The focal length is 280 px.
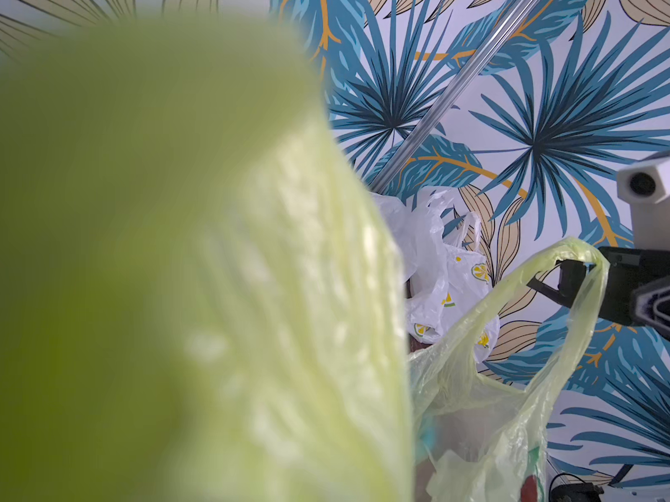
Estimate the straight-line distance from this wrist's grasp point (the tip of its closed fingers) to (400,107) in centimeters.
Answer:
77.6

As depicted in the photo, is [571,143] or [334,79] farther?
[571,143]

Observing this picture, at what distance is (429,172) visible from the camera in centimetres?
84.5

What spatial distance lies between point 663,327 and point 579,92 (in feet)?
2.193

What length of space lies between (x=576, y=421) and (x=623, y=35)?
81.6cm

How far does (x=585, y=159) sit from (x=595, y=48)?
0.227 m

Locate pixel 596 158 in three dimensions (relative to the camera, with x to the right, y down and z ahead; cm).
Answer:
(58.3, -19.3, 60.8)

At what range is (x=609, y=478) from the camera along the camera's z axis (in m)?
0.628

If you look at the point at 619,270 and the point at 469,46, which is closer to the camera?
the point at 619,270

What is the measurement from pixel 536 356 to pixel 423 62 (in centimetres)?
73.3

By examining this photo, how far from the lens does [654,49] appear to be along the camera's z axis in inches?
21.50

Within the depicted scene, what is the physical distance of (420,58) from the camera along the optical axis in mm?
646

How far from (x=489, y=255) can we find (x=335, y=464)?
796 mm

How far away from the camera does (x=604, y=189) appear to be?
60.2 cm

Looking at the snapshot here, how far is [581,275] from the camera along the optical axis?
0.280 meters

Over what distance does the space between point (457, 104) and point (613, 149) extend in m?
0.373

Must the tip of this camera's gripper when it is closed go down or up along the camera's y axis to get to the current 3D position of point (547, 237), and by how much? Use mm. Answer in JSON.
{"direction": "up", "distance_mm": 80}

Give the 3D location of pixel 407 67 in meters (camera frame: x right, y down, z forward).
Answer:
(0.169, -0.397, 0.644)

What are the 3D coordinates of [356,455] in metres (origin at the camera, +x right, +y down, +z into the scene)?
(0.006, 0.054, 0.080)

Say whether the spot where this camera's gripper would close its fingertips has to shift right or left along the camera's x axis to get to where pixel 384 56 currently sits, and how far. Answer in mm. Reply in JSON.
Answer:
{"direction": "right", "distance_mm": 102}

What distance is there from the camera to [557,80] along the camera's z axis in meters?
0.646

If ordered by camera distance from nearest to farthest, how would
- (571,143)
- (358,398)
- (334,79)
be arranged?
(358,398), (334,79), (571,143)

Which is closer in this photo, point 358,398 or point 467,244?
point 358,398

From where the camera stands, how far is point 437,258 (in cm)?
57.2

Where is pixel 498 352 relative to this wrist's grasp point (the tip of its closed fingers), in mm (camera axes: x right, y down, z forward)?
(440, 206, 652)

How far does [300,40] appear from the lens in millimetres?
462

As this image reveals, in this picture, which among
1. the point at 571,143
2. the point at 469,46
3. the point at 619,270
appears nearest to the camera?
the point at 619,270
